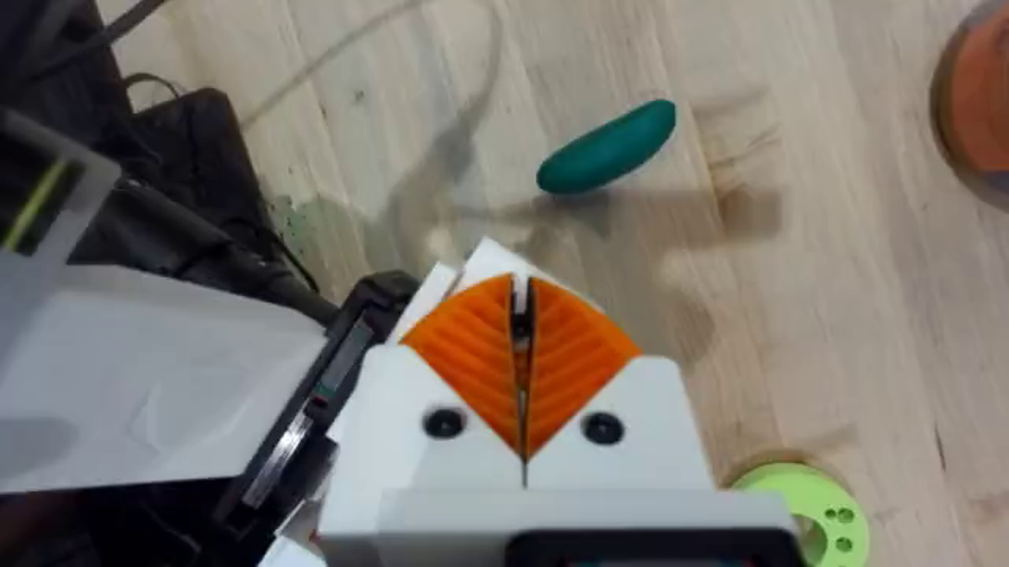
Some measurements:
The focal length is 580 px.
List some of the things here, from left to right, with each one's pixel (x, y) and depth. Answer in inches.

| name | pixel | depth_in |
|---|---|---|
| green cucumber | [618, 147] | 13.1 |
| lime green plastic ring | [834, 531] | 13.9 |

